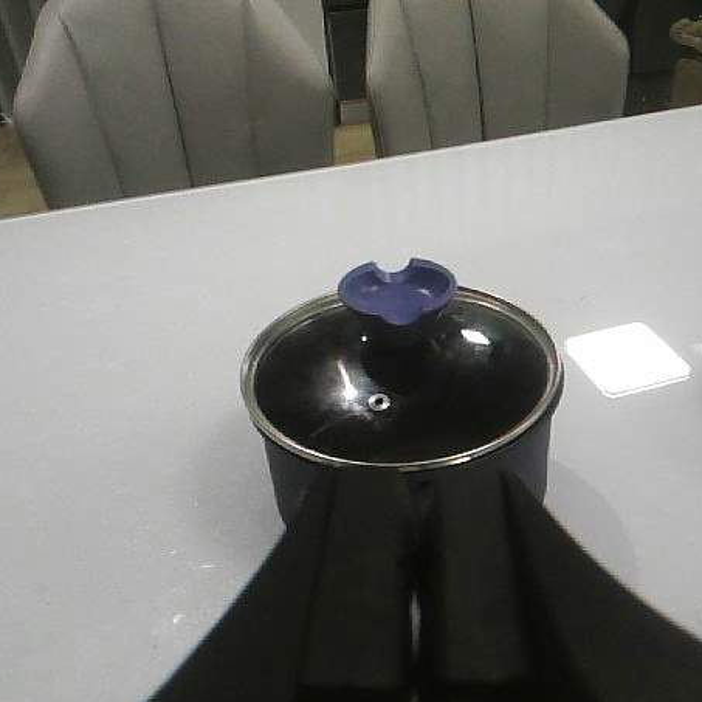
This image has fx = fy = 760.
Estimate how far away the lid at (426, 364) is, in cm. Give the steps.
True size ≈ 17.1 cm
Endpoints: (244, 364), (558, 364)
Size in pixels = 558 - 244 = 314 px
Depth = focal length × true size / size in pixels = 760 × 17.1 / 314 = 41.4 cm
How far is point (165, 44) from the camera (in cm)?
121.9
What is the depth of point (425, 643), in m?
0.088
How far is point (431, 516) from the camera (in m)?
0.106
